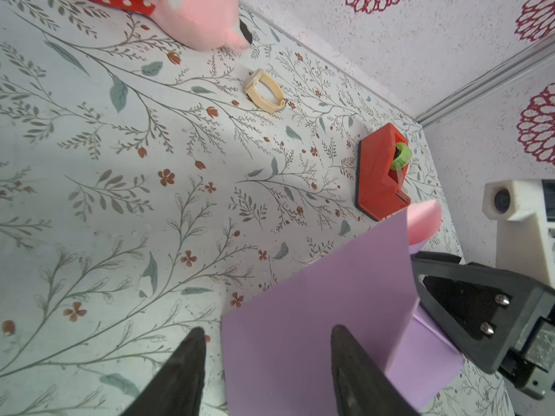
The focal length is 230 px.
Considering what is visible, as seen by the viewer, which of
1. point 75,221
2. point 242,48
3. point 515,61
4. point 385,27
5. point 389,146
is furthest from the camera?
point 515,61

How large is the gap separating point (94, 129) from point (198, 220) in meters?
0.120

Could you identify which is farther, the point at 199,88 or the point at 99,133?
the point at 199,88

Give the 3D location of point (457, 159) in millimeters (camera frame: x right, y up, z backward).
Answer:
(526, 133, -696)

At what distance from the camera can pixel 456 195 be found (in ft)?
2.253

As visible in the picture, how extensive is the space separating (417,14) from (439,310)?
0.582 m

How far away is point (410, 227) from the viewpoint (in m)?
0.148

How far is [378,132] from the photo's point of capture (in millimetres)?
438

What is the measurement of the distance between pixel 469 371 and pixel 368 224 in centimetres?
34.1

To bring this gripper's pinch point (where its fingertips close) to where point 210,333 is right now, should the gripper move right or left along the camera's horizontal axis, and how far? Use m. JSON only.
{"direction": "left", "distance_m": 0.059}

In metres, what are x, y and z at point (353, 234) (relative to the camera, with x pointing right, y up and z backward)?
(0.121, -0.039, -0.378)

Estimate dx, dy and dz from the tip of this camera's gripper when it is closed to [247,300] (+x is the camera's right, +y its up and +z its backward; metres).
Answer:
(-0.029, -0.040, -0.149)

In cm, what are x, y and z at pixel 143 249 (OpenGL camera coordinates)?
(-11.8, -3.4, -20.2)

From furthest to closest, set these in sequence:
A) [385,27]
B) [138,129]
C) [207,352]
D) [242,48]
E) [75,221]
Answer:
[385,27] > [242,48] > [138,129] > [207,352] > [75,221]

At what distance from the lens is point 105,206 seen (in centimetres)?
19.5

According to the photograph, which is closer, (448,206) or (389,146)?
(389,146)

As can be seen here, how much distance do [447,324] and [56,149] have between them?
326 millimetres

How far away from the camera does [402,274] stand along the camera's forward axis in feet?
0.333

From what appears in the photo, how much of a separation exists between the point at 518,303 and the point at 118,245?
0.964 feet

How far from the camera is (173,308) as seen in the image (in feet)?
0.664

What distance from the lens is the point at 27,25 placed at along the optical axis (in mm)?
200

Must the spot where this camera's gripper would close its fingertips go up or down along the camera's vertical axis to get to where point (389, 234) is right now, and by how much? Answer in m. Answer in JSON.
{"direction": "up", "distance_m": 0.038}

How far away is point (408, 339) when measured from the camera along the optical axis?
6.16 inches

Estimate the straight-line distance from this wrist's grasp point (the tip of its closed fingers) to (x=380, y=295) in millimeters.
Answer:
53

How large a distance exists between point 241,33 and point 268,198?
7.45 inches

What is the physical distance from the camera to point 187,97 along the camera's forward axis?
10.82 inches

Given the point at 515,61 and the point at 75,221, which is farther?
the point at 515,61
